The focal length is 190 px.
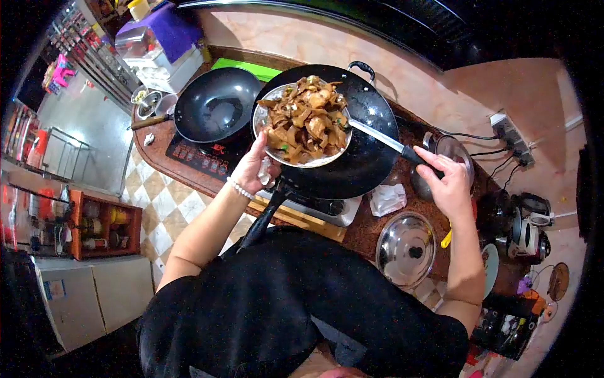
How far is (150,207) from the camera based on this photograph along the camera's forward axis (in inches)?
50.88

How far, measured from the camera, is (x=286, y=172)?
1.560 ft

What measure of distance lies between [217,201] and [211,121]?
444mm

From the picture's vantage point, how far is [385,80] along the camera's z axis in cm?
56.7

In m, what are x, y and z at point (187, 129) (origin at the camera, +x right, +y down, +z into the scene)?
(-0.419, -0.247, 0.636)

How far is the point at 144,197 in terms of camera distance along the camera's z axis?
4.195ft

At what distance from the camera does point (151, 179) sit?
136.5 cm

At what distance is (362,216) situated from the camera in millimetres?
650

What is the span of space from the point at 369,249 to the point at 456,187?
0.459 metres

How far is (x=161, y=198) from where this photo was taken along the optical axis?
131.7cm

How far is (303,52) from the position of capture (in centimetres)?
59.3

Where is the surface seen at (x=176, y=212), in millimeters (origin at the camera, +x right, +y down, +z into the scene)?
(-937, 157, 1316)

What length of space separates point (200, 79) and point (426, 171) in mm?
900

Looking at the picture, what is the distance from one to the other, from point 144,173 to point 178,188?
1.762 ft

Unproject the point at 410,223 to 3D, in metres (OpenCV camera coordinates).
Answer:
(0.449, 0.119, 0.654)

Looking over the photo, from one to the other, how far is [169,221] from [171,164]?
36.12 inches

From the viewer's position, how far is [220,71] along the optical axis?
2.260 ft
